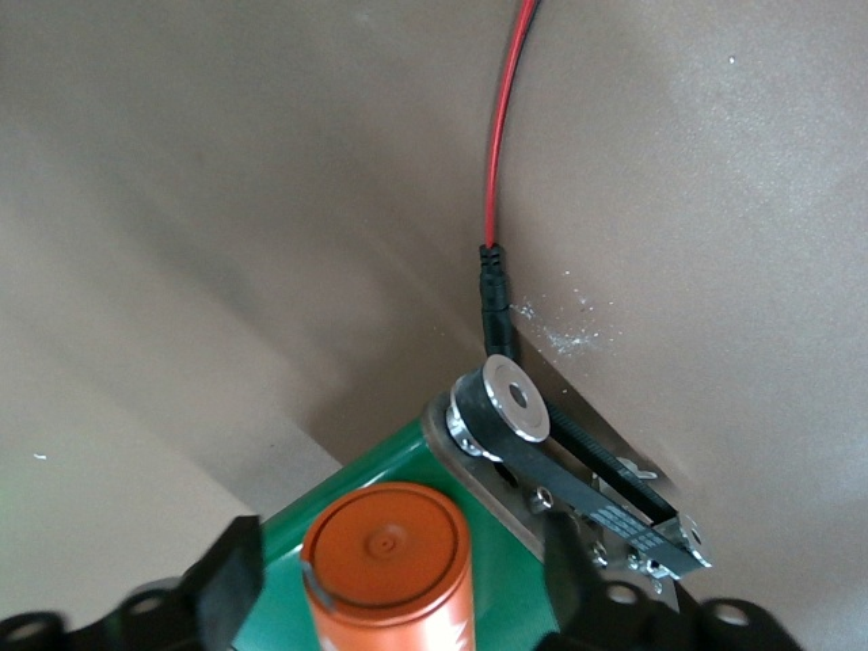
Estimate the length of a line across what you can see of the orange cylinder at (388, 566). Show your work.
Actual size ≈ 5.0 cm
Edge pixels: (304, 566), (471, 566)
Apparent size = 471 − 304 = 167 px
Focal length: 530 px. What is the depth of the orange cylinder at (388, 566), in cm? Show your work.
Depth = focal length × actual size ÷ apparent size = 530 × 5.0 ÷ 167 = 15.9 cm
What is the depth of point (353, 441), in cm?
25.1
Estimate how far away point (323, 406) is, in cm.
24.5
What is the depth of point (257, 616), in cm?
20.6
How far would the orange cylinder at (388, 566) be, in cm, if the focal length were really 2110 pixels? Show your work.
Depth = focal length × actual size ÷ apparent size = 2110 × 5.0 ÷ 167 = 63.2 cm
